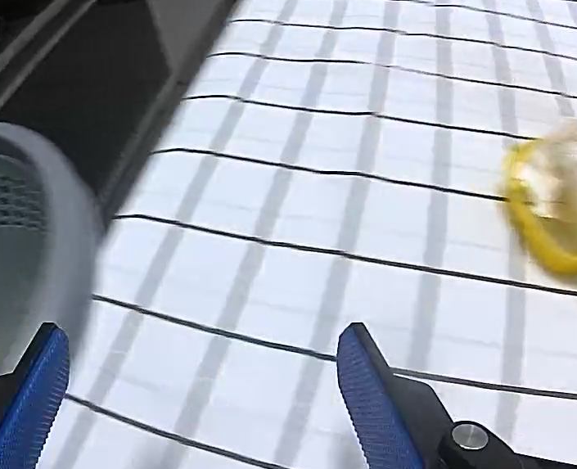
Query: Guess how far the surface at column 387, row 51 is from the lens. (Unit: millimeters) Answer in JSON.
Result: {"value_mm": 312}
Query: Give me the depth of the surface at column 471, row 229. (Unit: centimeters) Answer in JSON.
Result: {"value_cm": 22.4}
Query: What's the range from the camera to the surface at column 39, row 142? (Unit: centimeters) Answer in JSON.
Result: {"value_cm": 25.3}
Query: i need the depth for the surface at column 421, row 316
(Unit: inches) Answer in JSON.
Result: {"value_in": 7.9}
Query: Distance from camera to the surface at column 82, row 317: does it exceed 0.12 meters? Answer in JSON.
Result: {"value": true}
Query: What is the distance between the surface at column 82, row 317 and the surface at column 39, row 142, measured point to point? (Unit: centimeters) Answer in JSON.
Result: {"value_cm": 11.5}
